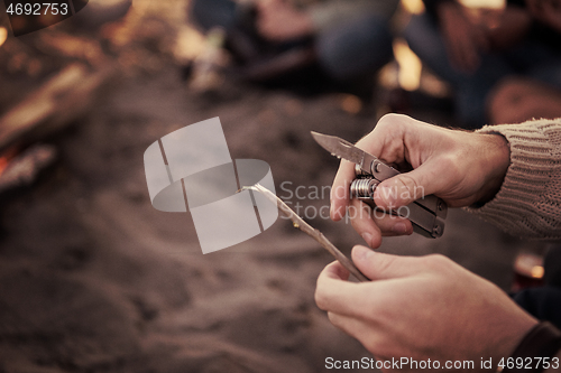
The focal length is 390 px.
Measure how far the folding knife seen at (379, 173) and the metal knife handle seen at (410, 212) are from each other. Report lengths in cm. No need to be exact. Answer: approx. 5 centimetres
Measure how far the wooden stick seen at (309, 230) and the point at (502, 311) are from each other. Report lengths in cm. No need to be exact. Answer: approx. 14 centimetres
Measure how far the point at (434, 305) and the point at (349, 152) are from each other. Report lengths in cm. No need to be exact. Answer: approx. 13 centimetres
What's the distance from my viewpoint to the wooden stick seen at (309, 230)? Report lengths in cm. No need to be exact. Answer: approx. 29 centimetres
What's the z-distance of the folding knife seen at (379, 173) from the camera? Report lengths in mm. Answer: approx. 318 millimetres
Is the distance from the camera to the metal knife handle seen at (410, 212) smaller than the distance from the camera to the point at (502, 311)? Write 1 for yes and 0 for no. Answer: 0
